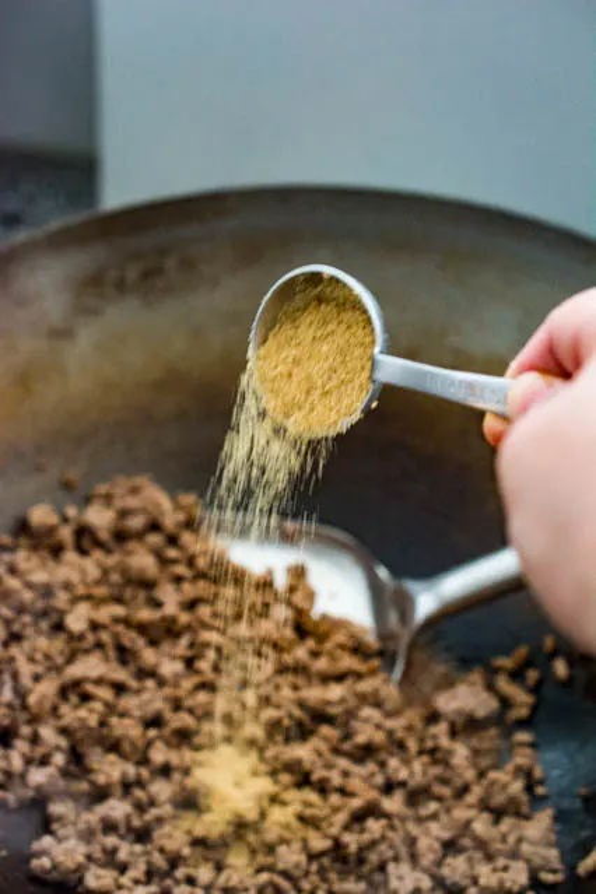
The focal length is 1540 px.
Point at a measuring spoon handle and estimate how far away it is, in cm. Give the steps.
Location: (445, 384)
Endpoints: (374, 365), (507, 399)
Size in pixels = √((507 − 374)² + (399 − 365)²) = 137 px
Physical size ≈ 3.6 cm
Distance from the camera = focal length × physical size / size in pixels = 1540 × 3.6 / 137 = 40.5 cm
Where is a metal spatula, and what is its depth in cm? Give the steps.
Location: (377, 586)
Endpoints: (231, 556), (511, 589)
Size in pixels = √((511 − 231)² + (589 − 556)²) = 282 px
Physical size ≈ 10.4 cm
Distance from the camera = focal length × physical size / size in pixels = 1540 × 10.4 / 282 = 56.8 cm
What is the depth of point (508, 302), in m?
0.599
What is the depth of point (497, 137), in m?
0.702
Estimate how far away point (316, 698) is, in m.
0.534
